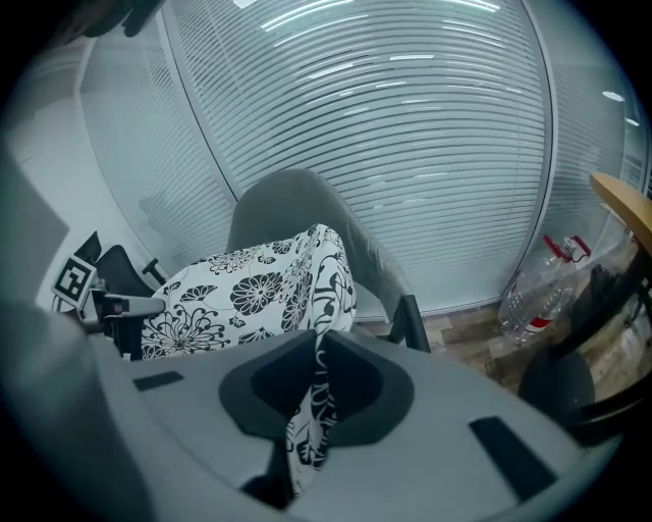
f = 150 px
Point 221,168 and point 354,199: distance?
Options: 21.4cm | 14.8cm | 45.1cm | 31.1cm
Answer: 45.1cm
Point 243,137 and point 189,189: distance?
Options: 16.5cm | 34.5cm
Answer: 34.5cm
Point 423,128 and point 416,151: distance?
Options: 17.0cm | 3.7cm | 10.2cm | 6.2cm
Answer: 6.2cm
